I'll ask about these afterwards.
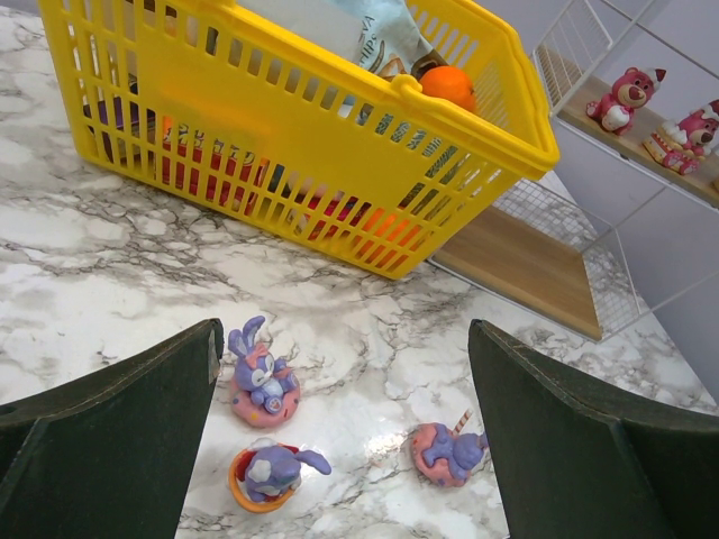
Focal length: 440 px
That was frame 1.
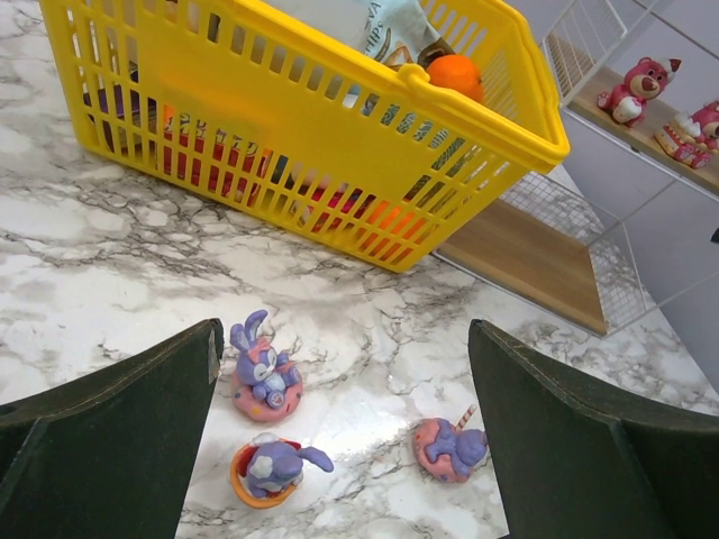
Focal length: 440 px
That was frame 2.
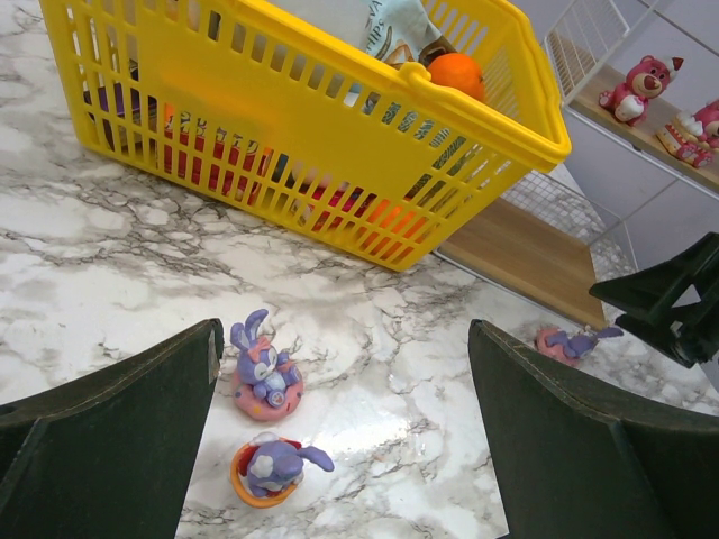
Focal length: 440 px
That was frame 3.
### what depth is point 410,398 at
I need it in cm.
45.1 centimeters

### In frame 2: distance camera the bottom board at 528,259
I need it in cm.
66.5 centimeters

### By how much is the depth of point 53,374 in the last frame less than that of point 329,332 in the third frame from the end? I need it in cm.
13.7 centimeters

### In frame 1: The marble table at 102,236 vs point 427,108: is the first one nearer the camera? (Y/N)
N

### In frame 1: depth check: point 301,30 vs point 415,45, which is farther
Point 415,45

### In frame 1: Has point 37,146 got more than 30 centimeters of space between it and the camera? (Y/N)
Y

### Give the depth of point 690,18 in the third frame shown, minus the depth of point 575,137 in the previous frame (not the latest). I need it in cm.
-17.7 centimeters

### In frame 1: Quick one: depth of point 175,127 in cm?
39.8 centimeters

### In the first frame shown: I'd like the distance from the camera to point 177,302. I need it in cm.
41.3 centimeters

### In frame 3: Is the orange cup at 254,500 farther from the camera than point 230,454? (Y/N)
N

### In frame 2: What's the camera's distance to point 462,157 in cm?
38.7 centimeters

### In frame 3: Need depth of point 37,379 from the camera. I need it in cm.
32.3 centimeters

